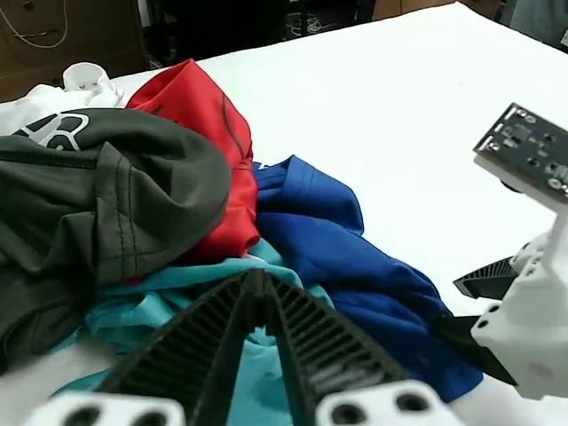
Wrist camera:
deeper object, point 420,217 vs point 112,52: point 112,52
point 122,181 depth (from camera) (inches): 8.4
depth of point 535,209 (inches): 13.6
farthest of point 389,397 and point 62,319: point 62,319
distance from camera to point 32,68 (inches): 39.6
